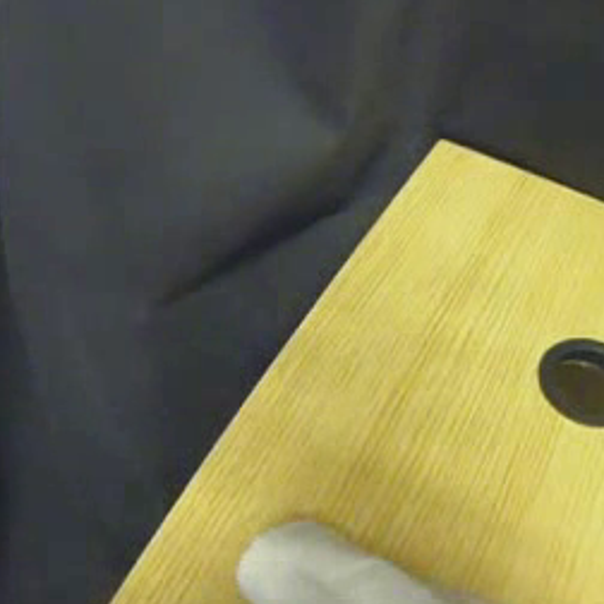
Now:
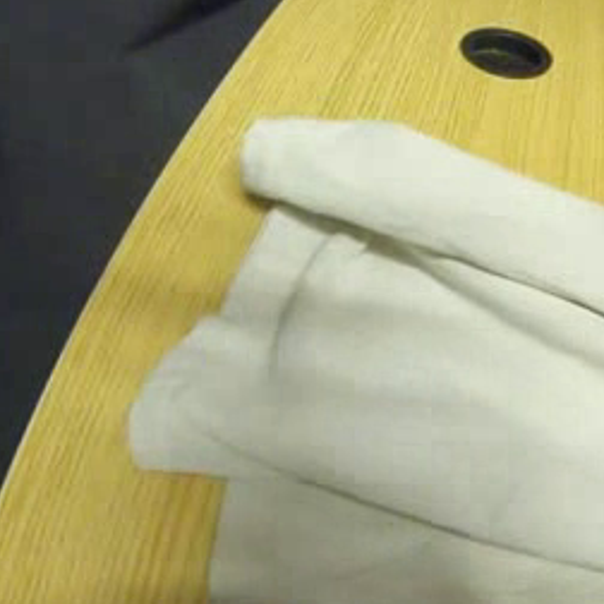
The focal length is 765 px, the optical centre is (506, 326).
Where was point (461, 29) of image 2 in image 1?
[546, 337]
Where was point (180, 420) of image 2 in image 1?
out of view
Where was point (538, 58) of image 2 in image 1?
out of view
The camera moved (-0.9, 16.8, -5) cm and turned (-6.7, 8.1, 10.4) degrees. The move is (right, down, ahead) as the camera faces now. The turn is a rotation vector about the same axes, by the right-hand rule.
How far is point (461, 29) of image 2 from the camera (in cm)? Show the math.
In image 1: (546, 337)
Lens distortion: too large to triangulate
Depth by eye ≈ 44.9 cm
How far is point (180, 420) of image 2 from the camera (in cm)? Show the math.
In image 1: out of view, so can't triangulate
Depth by eye ≈ 23.6 cm
